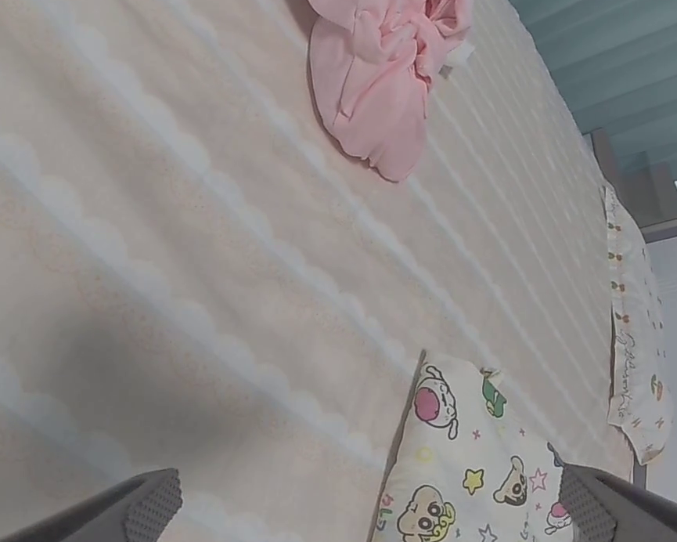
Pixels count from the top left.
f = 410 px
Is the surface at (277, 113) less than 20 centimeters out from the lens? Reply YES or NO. NO.
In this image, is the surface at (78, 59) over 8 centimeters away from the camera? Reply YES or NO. YES.
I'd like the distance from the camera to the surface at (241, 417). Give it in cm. ~20.9 centimeters.
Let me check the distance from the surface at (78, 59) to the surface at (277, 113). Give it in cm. ~13.4 centimeters.
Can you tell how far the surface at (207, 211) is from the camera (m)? ~0.224 meters.
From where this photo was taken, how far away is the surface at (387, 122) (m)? ~0.284 meters.
